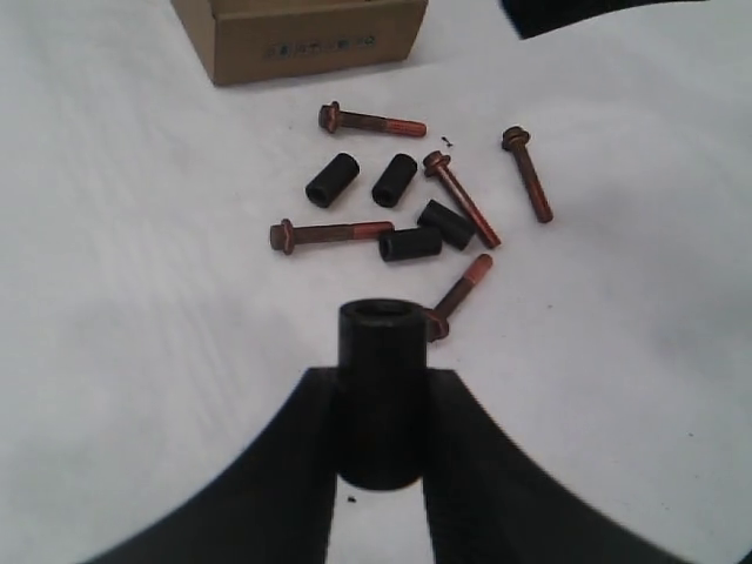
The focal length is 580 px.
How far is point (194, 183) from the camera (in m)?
0.344
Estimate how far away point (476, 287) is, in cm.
35.6
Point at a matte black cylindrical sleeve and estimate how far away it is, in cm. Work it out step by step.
Pixel: (378, 401)
Endpoints: (383, 299), (383, 489)
Apparent size = 489 - 299 = 190 px
True size ~ 3.6 cm
Distance from the camera = focal length * true size / apparent size = 580 * 3.6 / 190 = 11.0 cm
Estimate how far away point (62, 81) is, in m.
0.361
